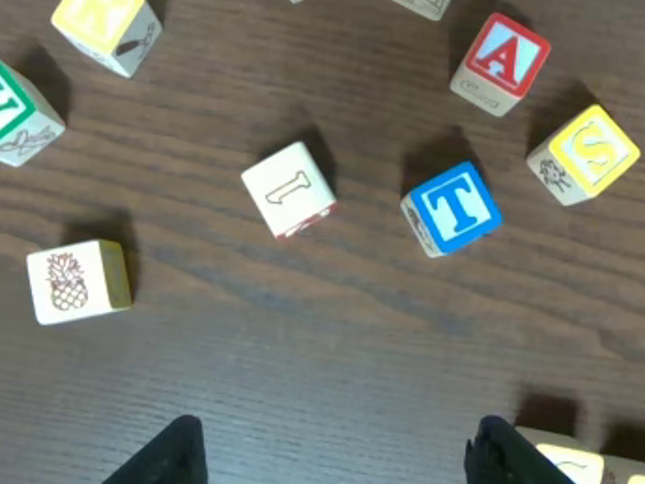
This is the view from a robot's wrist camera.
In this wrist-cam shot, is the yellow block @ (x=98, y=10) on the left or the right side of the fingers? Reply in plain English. Left for the yellow block @ (x=98, y=10).
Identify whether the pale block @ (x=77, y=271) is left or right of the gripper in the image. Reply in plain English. The answer is left.
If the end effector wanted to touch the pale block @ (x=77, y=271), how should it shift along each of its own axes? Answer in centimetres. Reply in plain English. Move the gripper 10.4 centimeters left, 4.9 centimeters down and 14.5 centimeters forward.
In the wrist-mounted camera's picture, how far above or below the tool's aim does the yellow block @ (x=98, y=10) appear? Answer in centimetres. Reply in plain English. Just 4.6 centimeters up.
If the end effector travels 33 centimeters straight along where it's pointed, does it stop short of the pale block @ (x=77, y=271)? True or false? false
